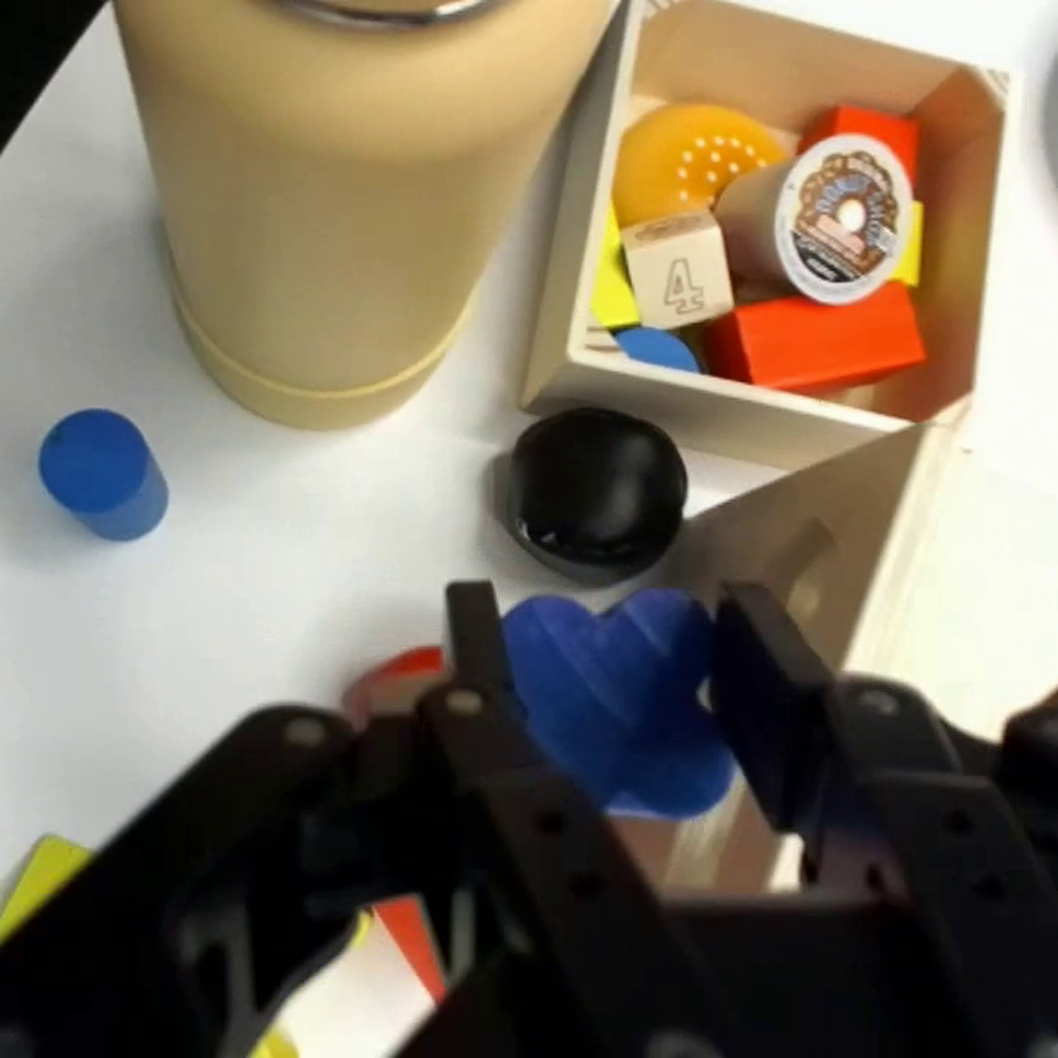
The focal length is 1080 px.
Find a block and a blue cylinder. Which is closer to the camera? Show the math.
Block: at (675, 244), depth ≈ 34.8 cm
Blue cylinder: at (100, 475), depth ≈ 29.1 cm
Compare the depths: 29.1 < 34.8
Closer to the camera: blue cylinder
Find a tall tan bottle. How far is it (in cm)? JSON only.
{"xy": [348, 115], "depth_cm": 17.3}
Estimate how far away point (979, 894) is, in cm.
8.8
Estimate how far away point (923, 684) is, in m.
0.24
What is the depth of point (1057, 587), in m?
0.25
